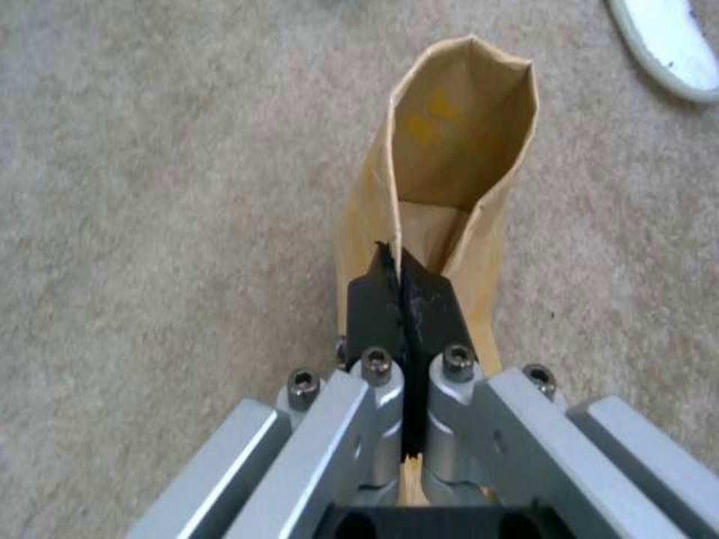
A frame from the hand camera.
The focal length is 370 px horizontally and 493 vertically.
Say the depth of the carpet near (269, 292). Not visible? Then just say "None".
19.3 cm
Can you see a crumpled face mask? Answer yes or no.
no
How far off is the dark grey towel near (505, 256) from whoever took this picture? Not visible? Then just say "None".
None
